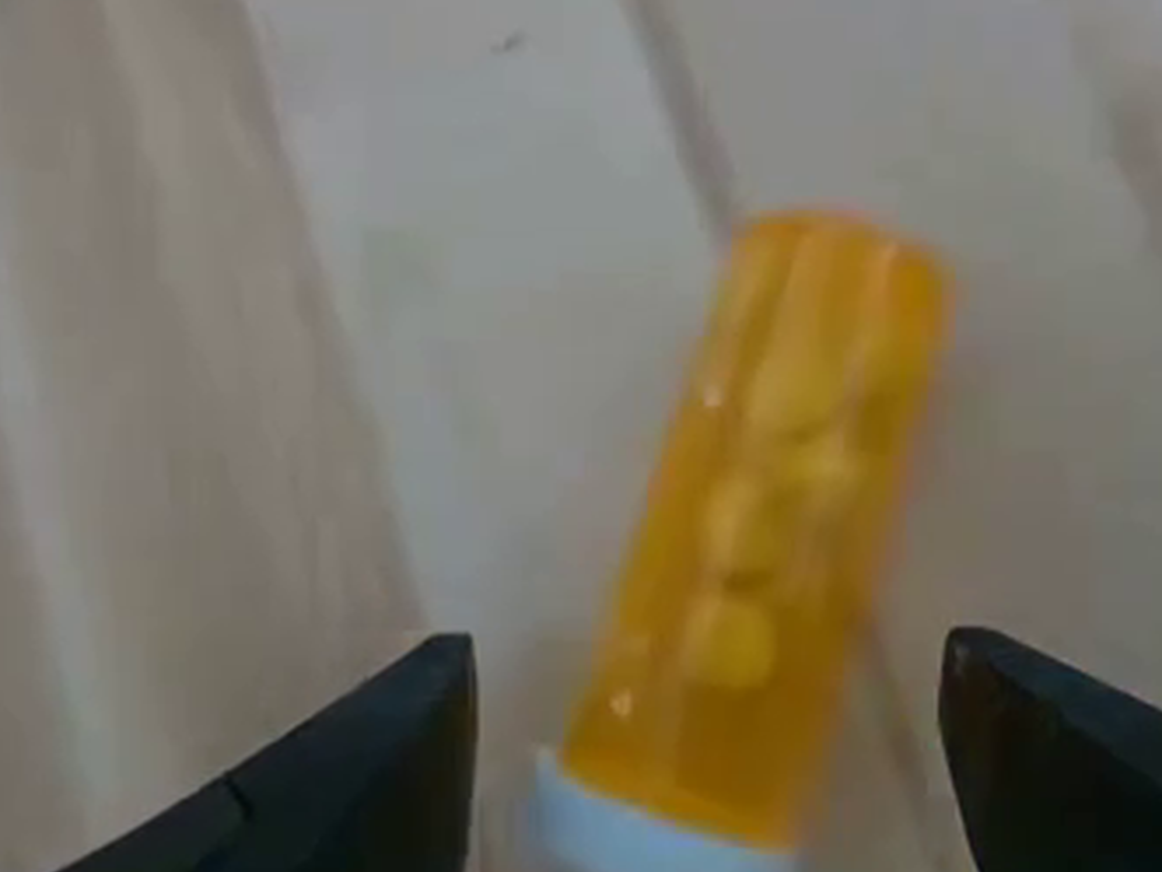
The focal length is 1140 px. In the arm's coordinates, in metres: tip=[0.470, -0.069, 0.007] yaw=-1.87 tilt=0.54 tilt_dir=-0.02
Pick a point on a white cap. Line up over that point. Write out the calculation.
White cap: pixel (663, 845)
Where the gripper would land: (706, 685)
Offset right in the picture ≈ -0.005 m
Offset up in the picture ≈ -0.014 m
Picture right, in the arm's axes = (cos(yaw), sin(yaw)) = (cos(-1.87), sin(-1.87)) = (-0.295, -0.956)
Picture up, in the arm's axes = (-sin(yaw), cos(yaw)) = (0.956, -0.295)
Move = offset right * picture right + offset up * picture up = -0.005 * (-0.295, -0.956) + (-0.014) * (0.956, -0.295) = (-0.012, 0.009) m
Goal = tip + move = (0.470, -0.069) + (-0.012, 0.009) = (0.458, -0.060) m
Length of the move = sqrt((-0.012)^2 + 0.009^2) = 0.015 m
Lined up before the move (within 0.02 m)? 0.015 < 0.02, so yes
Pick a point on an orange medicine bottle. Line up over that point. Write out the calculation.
Orange medicine bottle: pixel (750, 530)
Where the gripper would land: (706, 685)
Offset right in the picture ≈ 0.004 m
Offset up in the picture ≈ 0.015 m
Picture right, in the arm's axes = (cos(yaw), sin(yaw)) = (cos(-1.87), sin(-1.87)) = (-0.295, -0.956)
Picture up, in the arm's axes = (-sin(yaw), cos(yaw)) = (0.956, -0.295)
Move = offset right * picture right + offset up * picture up = 0.004 * (-0.295, -0.956) + 0.015 * (0.956, -0.295) = (0.013, -0.008) m
Goal = tip + move = (0.470, -0.069) + (0.013, -0.008) = (0.483, -0.077) m
Length of the move = sqrt(0.013^2 + (-0.008)^2) = 0.015 m
Lined up before the move (within 0.02 m)? 0.015 < 0.02, so yes
